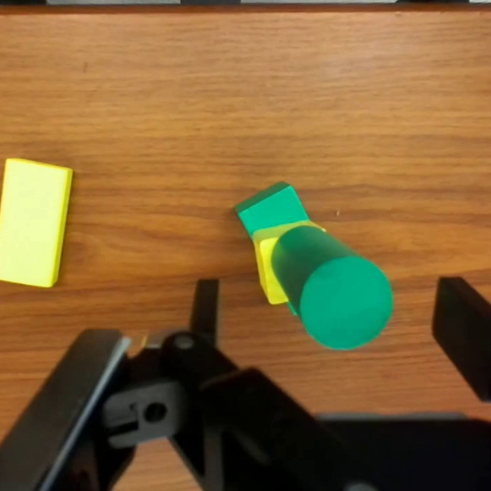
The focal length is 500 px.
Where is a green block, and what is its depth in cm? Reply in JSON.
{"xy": [271, 209], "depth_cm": 23.5}
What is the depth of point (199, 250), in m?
0.265
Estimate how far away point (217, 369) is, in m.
0.108
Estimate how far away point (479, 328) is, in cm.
13.5
